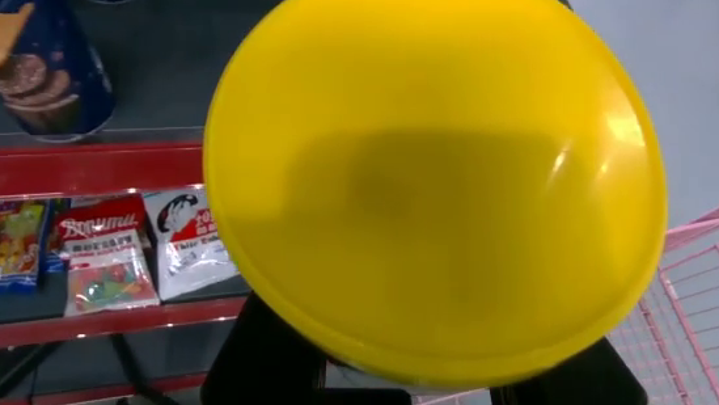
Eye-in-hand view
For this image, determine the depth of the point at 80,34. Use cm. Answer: 27.4 centimeters
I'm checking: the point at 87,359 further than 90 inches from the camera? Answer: nope
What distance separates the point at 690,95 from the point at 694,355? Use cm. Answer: 171.9 centimeters
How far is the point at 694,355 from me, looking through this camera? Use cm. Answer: 70.3 centimeters
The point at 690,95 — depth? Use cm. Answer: 194.2 centimeters
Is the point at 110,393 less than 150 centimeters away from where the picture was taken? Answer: yep
